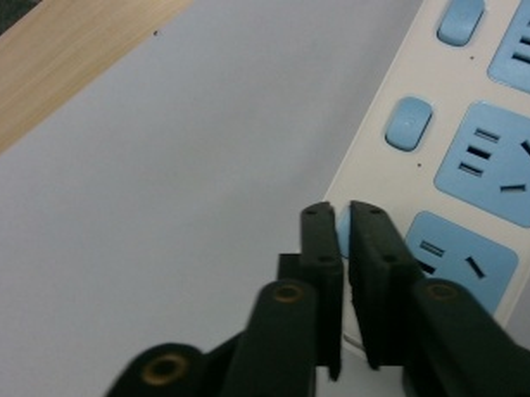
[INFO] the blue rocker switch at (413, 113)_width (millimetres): 12
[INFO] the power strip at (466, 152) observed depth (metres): 0.124
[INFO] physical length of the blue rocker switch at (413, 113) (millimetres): 18
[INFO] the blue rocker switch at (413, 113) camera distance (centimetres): 12.9
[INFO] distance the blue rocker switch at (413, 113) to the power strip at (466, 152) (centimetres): 2.2
